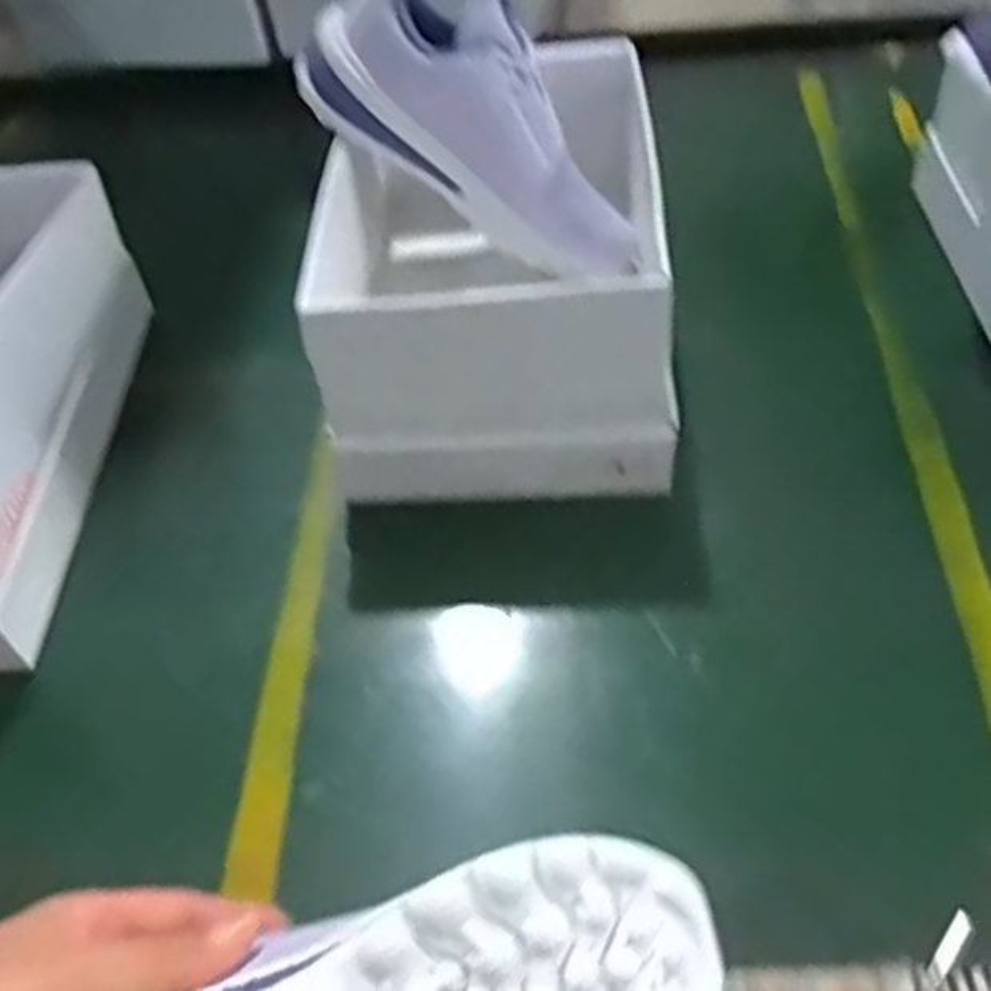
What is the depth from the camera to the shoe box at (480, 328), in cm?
61.5
